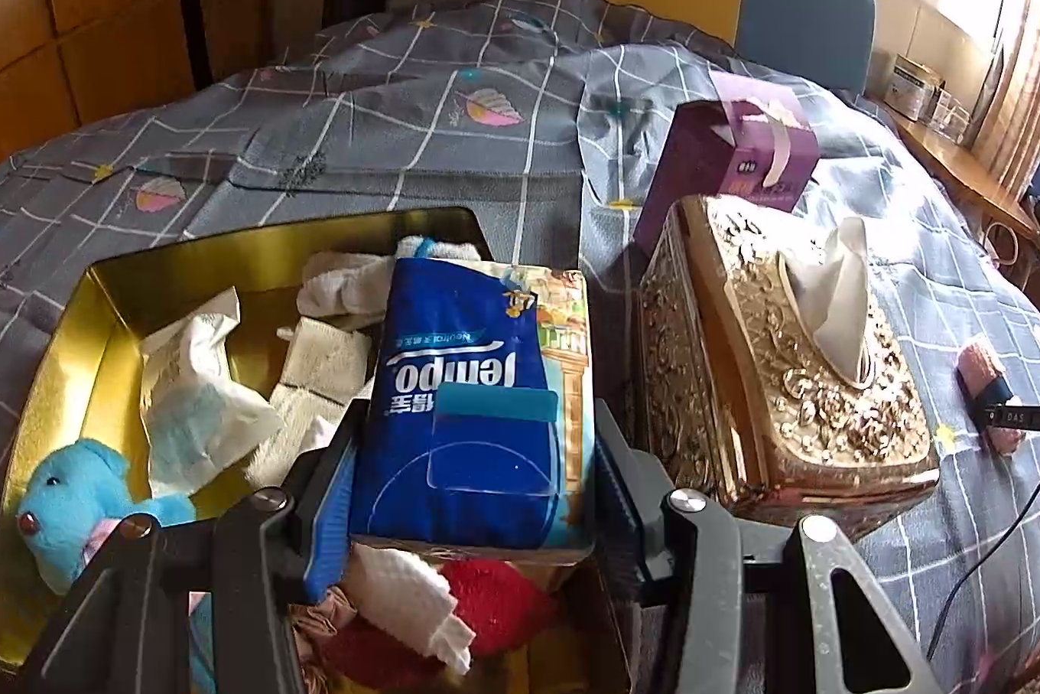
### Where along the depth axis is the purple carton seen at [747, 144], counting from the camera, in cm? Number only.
23.9

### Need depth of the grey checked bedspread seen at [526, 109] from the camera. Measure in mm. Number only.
523

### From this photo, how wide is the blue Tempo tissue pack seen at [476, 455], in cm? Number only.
5.0

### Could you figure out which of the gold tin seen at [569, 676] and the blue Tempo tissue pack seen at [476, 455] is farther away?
gold tin

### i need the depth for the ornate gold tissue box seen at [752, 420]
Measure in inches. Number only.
5.3

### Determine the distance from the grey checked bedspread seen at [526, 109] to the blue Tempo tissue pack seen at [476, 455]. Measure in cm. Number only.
49.4

